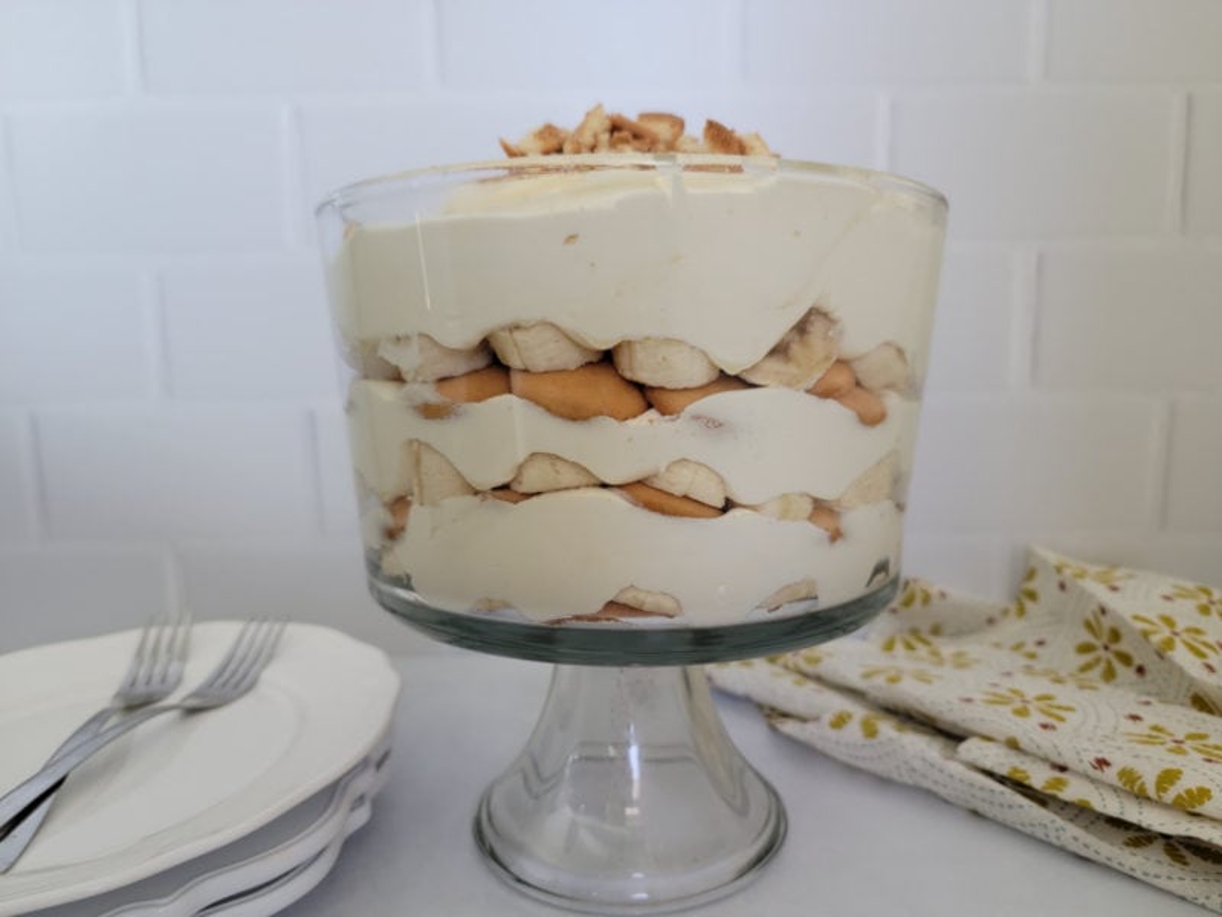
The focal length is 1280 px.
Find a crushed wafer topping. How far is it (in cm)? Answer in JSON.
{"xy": [636, 136], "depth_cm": 48.1}
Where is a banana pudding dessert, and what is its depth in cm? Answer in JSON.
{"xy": [636, 378], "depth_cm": 39.7}
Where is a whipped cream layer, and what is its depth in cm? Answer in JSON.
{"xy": [649, 260], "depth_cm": 39.0}
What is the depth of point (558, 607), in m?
0.419
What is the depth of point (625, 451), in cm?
40.0
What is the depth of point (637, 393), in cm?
39.8
